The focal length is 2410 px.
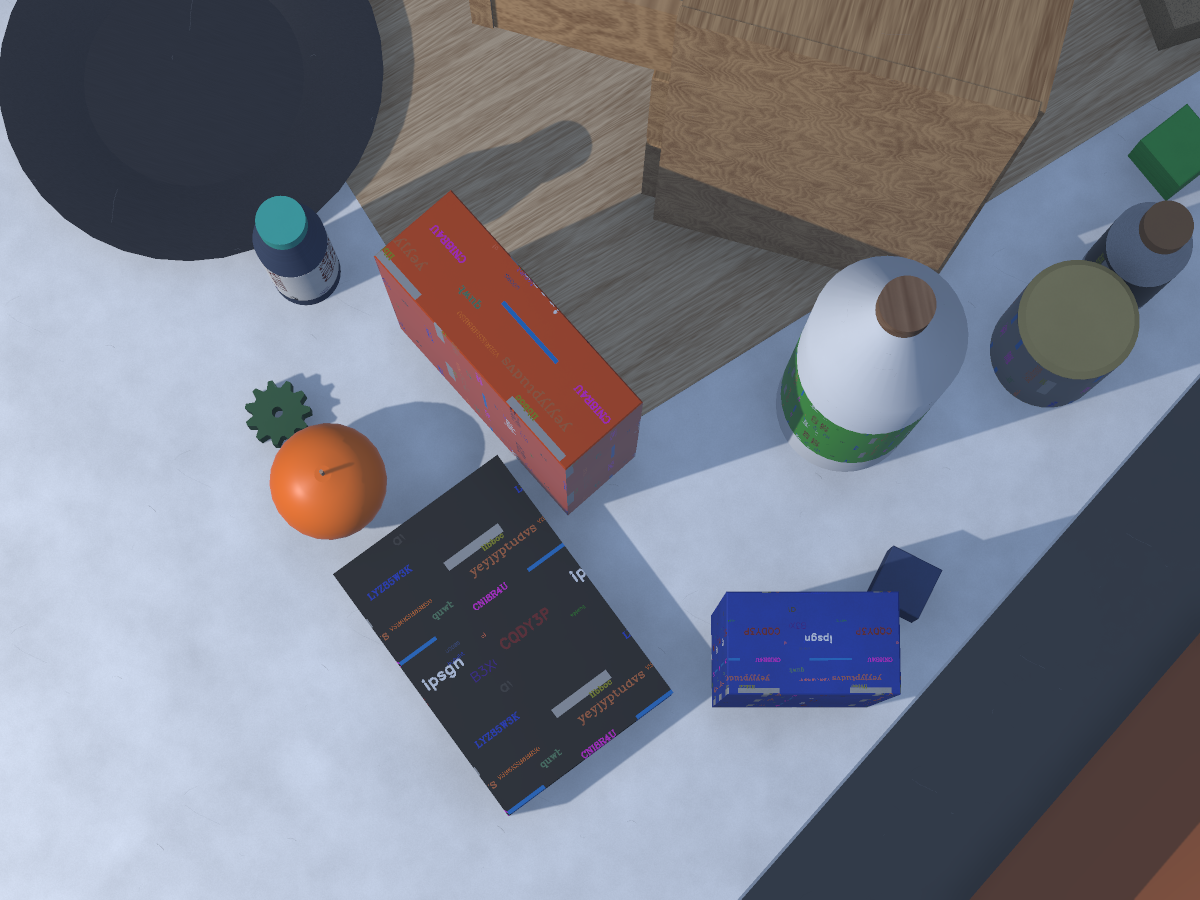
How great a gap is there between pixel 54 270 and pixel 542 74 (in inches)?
13.54

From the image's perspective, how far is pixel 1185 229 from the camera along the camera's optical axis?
1.432 metres

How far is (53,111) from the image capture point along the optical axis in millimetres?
1571

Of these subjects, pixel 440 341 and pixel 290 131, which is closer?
pixel 440 341

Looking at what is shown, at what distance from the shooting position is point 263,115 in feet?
5.180

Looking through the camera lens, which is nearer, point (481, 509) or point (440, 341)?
point (440, 341)

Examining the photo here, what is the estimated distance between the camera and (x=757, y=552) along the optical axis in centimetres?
154.3

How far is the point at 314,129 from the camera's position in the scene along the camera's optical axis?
5.159 ft

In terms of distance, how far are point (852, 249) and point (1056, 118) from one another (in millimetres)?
186

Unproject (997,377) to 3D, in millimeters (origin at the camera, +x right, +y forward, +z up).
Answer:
(257, 1556, 47)

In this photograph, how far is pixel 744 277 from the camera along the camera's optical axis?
5.147 ft

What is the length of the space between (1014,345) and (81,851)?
0.662 metres

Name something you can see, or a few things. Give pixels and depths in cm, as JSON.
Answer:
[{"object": "bottle", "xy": [295, 251], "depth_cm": 145.2}, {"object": "can", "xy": [1064, 333], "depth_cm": 145.4}]

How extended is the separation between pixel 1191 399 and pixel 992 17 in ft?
4.593

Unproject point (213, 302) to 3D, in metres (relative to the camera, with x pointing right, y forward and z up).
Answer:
(-0.251, 1.565, 0.096)

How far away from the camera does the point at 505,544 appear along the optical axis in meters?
1.513

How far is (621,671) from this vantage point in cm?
150.1

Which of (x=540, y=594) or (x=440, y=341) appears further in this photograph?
(x=540, y=594)
